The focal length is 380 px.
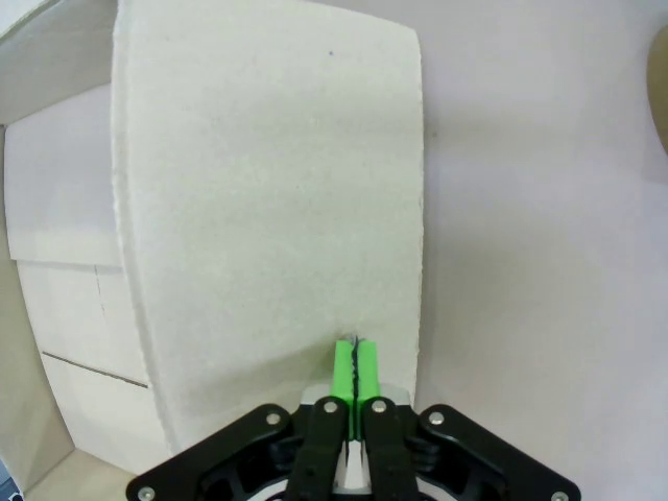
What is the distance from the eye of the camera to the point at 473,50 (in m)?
0.156

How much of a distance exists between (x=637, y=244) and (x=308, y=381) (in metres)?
0.191

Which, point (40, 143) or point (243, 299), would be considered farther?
point (40, 143)

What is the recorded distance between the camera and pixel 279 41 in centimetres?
11.4

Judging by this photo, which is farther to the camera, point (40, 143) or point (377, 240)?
point (40, 143)

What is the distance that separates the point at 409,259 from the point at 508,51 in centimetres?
11.9

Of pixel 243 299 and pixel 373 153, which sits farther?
pixel 373 153

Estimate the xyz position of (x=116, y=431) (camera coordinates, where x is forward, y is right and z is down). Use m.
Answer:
(0.274, -0.199, 0.158)

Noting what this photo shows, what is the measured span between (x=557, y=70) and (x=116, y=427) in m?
0.418

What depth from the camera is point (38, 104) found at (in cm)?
19.6

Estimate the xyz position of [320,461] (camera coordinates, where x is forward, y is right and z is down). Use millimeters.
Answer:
(77, -3, 47)

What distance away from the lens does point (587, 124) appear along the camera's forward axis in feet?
0.500

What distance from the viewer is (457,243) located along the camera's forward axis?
18.2cm

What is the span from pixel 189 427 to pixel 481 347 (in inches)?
6.06

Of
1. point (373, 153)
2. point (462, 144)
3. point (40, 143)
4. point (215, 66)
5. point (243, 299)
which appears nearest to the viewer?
point (215, 66)

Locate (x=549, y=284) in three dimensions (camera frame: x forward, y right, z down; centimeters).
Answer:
(17.6, 11.6, 1.3)

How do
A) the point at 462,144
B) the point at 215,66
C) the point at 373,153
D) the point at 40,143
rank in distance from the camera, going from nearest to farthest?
the point at 215,66 → the point at 373,153 → the point at 462,144 → the point at 40,143

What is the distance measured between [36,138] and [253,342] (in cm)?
26.0

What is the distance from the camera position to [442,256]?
0.608 ft

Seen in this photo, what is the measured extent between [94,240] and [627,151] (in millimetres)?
339

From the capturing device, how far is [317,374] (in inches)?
5.88

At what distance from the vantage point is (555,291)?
6.95 inches

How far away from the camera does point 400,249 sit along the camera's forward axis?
16.3 cm
